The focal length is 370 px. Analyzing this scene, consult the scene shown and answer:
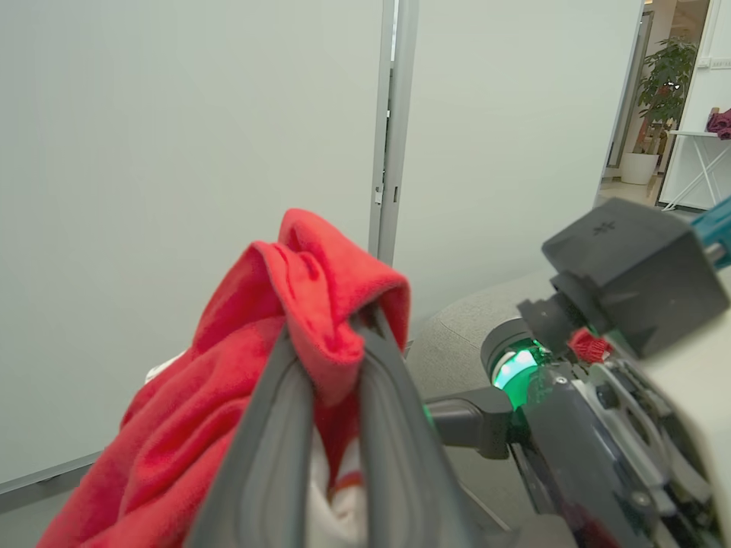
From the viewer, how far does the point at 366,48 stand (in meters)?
0.660

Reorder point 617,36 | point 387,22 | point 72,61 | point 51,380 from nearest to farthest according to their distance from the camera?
point 72,61 → point 51,380 → point 387,22 → point 617,36

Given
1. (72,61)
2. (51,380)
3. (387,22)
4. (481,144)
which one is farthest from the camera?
(481,144)

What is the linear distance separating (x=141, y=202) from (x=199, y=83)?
197 millimetres

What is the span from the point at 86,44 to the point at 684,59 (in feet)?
16.751

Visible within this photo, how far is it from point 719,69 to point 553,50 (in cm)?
354.5

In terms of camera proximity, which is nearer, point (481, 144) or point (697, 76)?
point (481, 144)

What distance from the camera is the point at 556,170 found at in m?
1.179

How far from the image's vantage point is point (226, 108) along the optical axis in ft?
1.785

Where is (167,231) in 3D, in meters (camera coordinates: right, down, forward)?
(-0.310, -0.067, 0.554)

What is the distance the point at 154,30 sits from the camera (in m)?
0.449

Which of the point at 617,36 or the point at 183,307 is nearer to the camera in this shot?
the point at 183,307

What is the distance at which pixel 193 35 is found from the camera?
1.572ft

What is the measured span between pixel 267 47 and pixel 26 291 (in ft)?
1.659

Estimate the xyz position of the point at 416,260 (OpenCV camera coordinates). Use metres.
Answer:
(0.128, -0.035, 0.945)

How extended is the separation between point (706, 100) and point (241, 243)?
4420 mm

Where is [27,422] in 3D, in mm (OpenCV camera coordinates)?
(-523, 235, 515)

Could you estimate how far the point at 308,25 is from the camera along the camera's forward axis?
578mm

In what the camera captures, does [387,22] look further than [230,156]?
Yes

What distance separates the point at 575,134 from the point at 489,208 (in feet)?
1.346

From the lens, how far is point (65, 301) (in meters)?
0.496

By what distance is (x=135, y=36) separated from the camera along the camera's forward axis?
0.437 meters

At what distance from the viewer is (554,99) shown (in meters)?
1.048
